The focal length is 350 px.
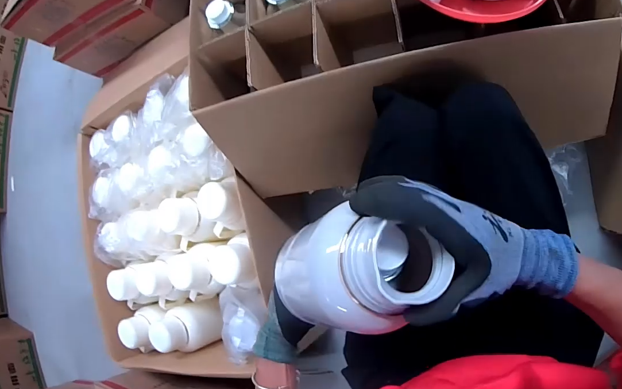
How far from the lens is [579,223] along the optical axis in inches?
24.16

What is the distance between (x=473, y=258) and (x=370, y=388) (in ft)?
0.994

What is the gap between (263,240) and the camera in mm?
652

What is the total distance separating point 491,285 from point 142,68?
43.45 inches

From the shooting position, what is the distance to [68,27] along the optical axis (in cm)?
92.4

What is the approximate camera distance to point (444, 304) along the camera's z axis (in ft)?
0.776

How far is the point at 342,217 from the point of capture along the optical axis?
0.287 m

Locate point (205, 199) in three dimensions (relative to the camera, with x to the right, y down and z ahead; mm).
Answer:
(-217, 11, 707)

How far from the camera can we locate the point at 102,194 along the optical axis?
0.828 meters

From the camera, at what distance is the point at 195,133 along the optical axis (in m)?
0.696

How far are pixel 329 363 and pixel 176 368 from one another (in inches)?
15.04

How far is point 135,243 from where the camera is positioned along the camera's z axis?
2.638ft

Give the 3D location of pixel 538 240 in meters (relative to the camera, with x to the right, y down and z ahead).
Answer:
(0.187, 0.040, 0.245)

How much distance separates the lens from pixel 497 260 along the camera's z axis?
23.1 cm

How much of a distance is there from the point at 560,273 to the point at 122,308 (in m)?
1.000

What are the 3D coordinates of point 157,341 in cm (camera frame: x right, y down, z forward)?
(-37.3, 35.4, 74.0)
